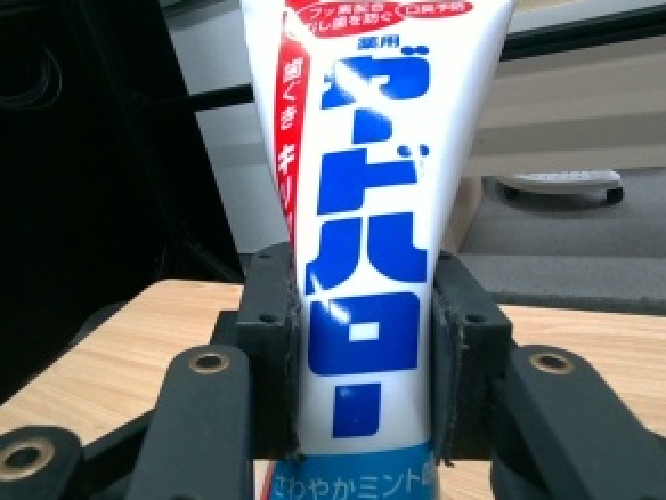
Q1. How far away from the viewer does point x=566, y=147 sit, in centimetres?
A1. Approximately 120.4 cm.

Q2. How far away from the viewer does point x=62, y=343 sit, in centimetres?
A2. Approximately 128.7 cm.

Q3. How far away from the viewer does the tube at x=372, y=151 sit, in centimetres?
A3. Approximately 8.7 cm.

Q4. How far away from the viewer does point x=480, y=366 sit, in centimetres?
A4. Approximately 7.3 cm.

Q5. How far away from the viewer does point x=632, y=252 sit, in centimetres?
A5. Approximately 136.9 cm.

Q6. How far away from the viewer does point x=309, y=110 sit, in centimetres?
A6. Approximately 8.8 cm.

